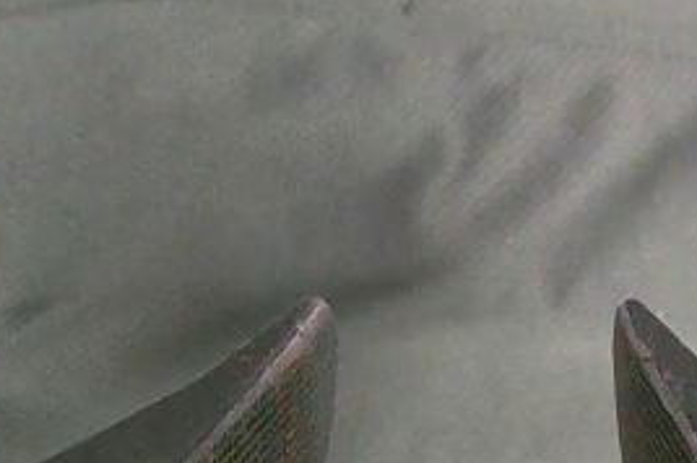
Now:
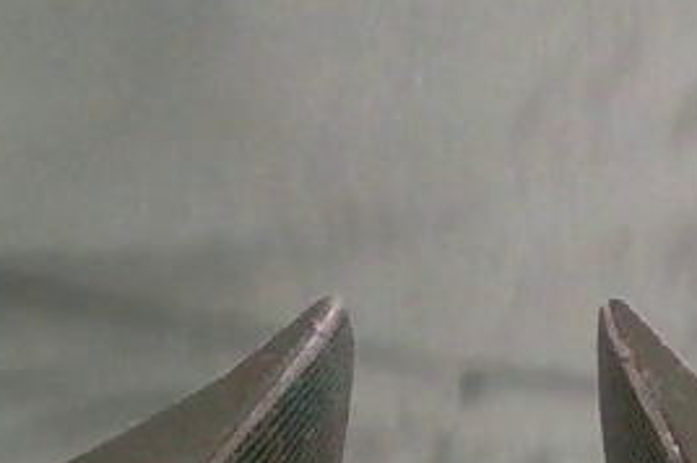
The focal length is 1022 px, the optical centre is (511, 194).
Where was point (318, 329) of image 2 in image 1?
on the gripper
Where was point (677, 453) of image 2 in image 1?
on the gripper
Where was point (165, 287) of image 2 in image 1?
out of view
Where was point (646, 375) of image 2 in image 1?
on the gripper
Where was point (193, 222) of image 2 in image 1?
hidden
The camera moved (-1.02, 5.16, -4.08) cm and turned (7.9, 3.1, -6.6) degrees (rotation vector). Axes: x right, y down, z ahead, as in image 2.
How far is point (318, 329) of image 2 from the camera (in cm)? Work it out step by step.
In image 1: it moves with the camera, so can't triangulate
Estimated depth ≈ 13.1 cm
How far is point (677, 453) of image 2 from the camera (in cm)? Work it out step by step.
In image 1: it moves with the camera, so can't triangulate
Estimated depth ≈ 8.8 cm
